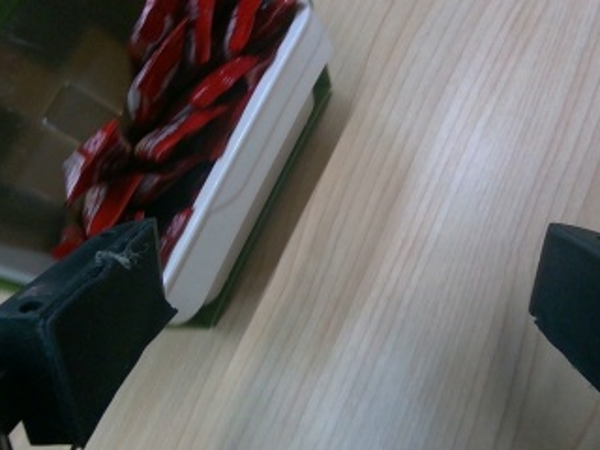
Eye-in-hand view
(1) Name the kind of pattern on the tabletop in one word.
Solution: woodgrain
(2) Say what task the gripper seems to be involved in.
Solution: picking or placing small packets
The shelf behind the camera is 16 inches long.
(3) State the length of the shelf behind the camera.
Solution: 16 inches
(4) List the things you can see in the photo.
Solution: red packets, box, table, gripper fingers
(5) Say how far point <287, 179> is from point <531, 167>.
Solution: roughly 113 millimetres
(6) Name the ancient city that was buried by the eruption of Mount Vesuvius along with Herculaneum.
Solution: Pompeii
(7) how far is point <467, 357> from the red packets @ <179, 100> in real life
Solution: roughly 132 millimetres
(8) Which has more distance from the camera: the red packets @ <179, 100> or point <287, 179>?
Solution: point <287, 179>
